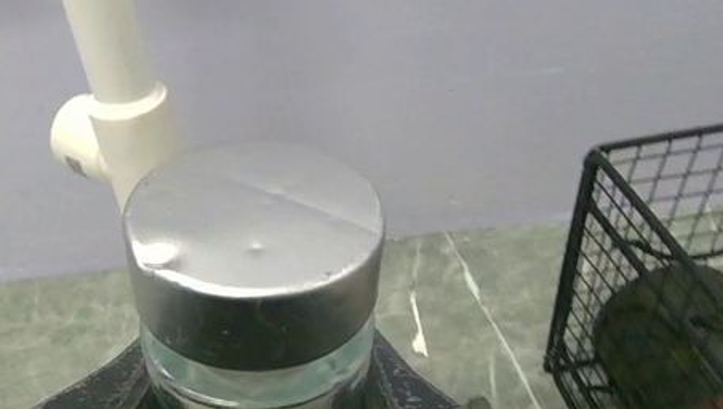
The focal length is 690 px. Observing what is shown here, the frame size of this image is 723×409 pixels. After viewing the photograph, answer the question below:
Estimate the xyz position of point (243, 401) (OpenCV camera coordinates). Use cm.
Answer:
(-1.6, 2.6, 8.9)

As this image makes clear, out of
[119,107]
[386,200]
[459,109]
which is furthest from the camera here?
[386,200]

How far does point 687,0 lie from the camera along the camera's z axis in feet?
1.30

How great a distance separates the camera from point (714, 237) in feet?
1.47

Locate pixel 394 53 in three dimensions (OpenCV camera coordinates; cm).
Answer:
(1.7, -8.4, 39.4)

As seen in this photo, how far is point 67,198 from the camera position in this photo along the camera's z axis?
42.3 cm

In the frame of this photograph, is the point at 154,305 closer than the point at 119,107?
Yes

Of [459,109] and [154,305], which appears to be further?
[459,109]

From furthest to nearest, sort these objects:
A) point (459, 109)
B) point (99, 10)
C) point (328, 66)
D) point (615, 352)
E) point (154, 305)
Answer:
point (459, 109) > point (328, 66) > point (615, 352) > point (99, 10) > point (154, 305)

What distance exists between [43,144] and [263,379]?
367 mm

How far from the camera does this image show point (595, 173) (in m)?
0.28

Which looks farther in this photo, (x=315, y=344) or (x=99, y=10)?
(x=99, y=10)

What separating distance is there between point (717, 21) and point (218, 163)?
392 mm

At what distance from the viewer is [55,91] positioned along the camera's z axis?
38.2 centimetres

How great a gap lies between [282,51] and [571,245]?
0.609 feet

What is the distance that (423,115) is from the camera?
0.42m

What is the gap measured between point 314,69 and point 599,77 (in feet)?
0.55

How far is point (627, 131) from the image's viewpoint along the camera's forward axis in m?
0.44

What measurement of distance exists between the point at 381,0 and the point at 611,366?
0.22 meters

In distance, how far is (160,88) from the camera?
11.07 inches

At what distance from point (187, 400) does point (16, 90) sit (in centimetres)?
34.7

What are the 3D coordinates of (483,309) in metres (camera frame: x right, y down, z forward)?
(0.072, 0.063, 0.414)

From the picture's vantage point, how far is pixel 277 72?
392 mm
